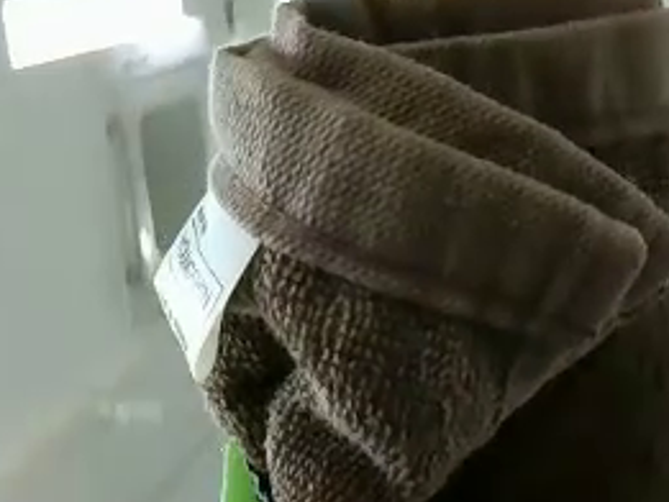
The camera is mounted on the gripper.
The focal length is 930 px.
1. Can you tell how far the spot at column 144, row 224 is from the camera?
303.0 cm
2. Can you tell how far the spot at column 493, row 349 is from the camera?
10.9 cm
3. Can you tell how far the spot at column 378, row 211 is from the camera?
10.8 cm
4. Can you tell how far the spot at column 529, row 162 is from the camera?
11.0 cm
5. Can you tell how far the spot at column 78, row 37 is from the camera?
266.9 cm
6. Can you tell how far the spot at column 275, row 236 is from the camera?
11.4 cm
